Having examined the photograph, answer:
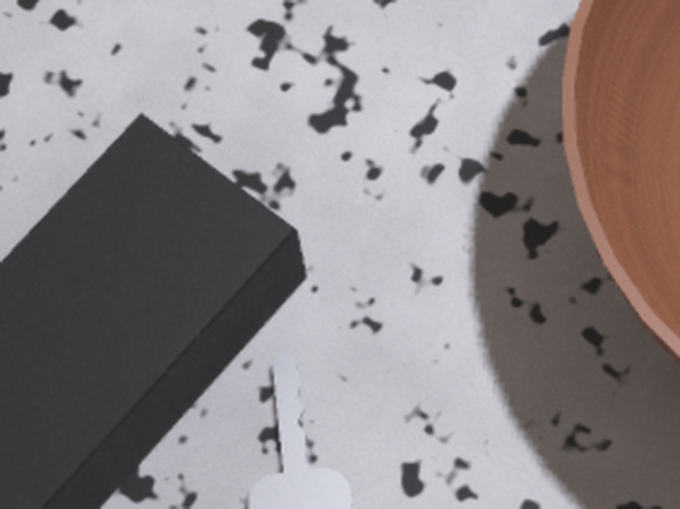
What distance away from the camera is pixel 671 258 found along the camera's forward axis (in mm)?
650

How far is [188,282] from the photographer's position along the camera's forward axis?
64.3 cm

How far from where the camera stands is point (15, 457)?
0.628 m

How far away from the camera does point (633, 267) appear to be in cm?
63.2

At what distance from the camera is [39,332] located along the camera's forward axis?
0.640 metres

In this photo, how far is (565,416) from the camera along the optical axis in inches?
25.86
